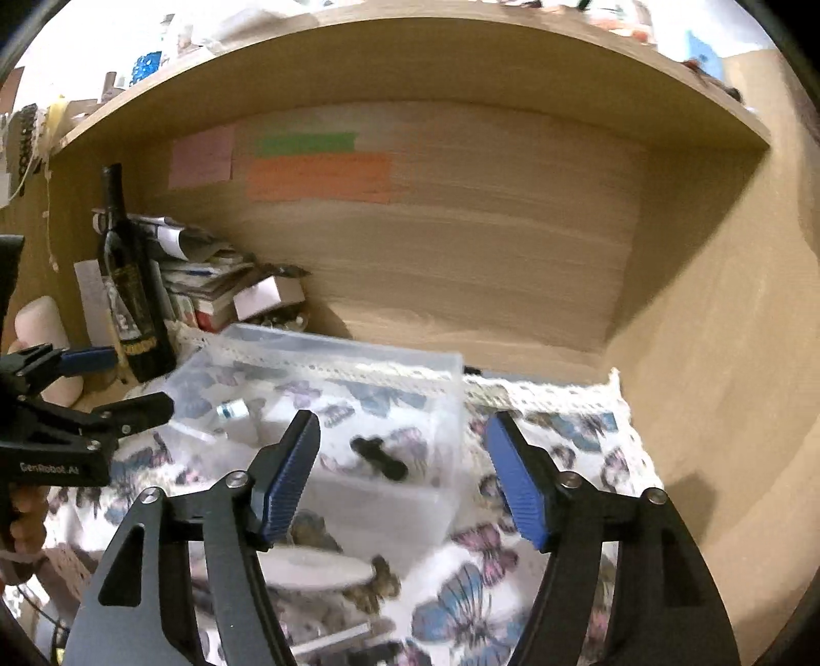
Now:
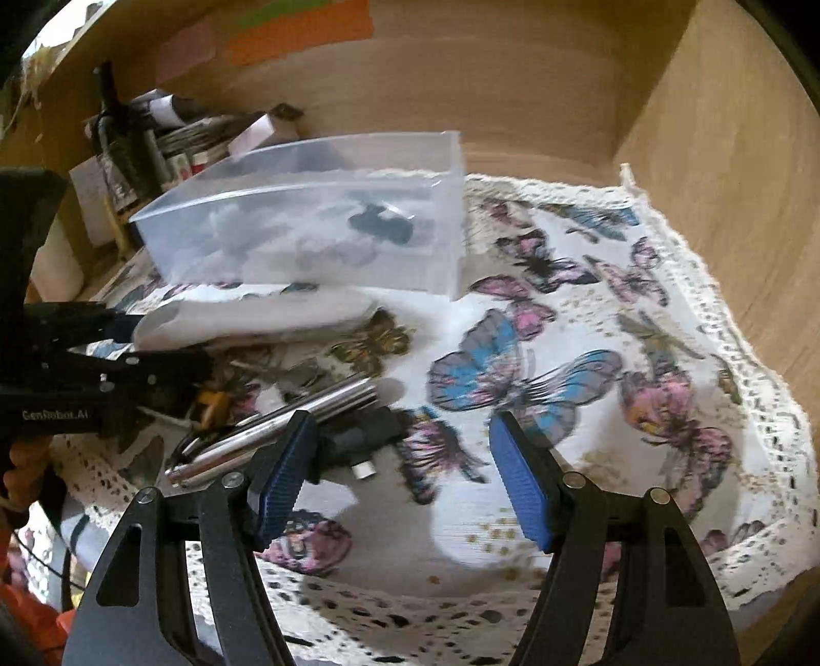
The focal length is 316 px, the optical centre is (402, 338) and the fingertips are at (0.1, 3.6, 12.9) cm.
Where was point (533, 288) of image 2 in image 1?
[504, 532]
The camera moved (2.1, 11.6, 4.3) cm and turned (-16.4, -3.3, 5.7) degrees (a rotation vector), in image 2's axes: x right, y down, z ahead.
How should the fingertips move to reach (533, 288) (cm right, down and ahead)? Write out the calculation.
In image 1: (504, 532)
Lens distortion: too large to triangulate
Depth by eye ≈ 19.5 cm
Right of the camera ≈ 8.7 cm
Down from the camera ≈ -3.3 cm
From the fingertips = (right, down, depth) - fingertips = (8.7, -3.3, 19.5) - (0.1, 3.6, 12.9) = (8.6, -6.9, 6.6) cm
Would closing now pinch that exact spot? no
